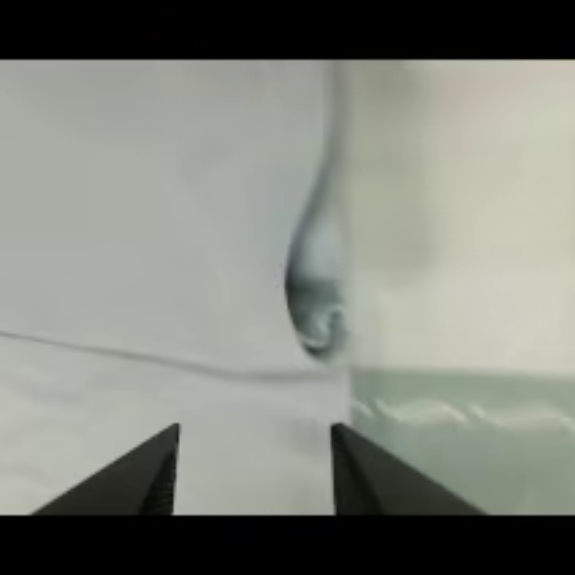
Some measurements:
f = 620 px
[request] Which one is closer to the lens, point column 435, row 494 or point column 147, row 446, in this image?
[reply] point column 435, row 494
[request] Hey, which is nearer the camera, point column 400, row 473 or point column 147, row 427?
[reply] point column 400, row 473
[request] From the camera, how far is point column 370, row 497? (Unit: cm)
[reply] 15.4
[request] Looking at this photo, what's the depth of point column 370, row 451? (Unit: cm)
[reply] 17.0
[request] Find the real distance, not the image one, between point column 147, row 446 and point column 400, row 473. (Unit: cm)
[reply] 6.8
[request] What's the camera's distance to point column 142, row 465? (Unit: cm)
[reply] 15.4
